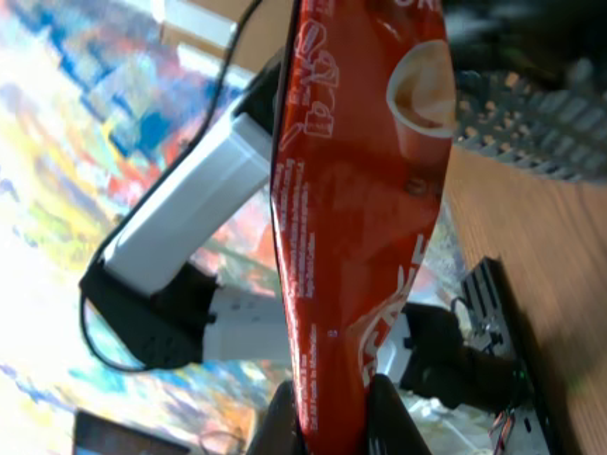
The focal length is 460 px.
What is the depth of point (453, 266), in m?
1.16
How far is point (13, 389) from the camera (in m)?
1.69
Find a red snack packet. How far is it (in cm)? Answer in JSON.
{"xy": [363, 139], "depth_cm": 8.3}
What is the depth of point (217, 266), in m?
1.18
